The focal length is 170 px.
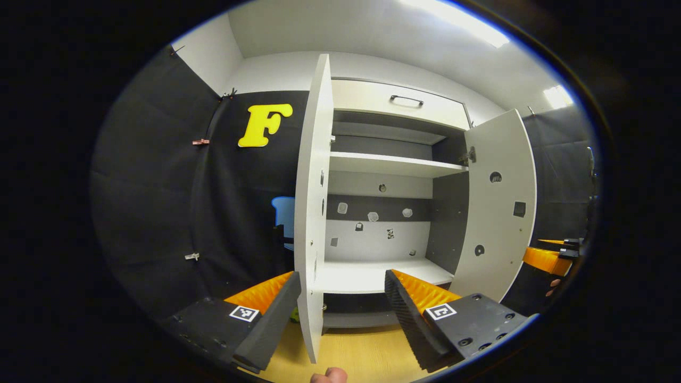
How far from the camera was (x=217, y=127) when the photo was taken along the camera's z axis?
13.8 cm

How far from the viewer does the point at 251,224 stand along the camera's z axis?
5.79 inches

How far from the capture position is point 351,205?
0.436ft

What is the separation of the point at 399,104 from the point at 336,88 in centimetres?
3.5

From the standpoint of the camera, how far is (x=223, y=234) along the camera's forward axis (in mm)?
143

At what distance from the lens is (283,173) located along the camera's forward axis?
15.0 cm

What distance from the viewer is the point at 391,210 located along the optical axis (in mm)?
135

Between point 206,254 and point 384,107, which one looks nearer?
point 384,107

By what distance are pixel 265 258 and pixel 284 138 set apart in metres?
0.14

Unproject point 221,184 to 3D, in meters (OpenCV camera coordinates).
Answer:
(-0.123, -0.012, 0.141)

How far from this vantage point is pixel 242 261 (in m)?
0.15

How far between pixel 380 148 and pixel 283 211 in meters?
0.10

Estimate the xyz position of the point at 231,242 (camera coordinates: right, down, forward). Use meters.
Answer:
(-0.117, 0.056, 0.144)

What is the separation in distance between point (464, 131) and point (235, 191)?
19.5 centimetres

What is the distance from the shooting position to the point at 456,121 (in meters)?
0.08

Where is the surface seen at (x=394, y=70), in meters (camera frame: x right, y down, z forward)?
(0.078, -0.218, 0.189)

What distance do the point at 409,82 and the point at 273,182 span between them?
24.4cm

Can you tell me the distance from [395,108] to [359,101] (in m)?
0.02

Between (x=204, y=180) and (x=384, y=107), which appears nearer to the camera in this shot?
(x=384, y=107)

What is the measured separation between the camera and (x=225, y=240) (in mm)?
143
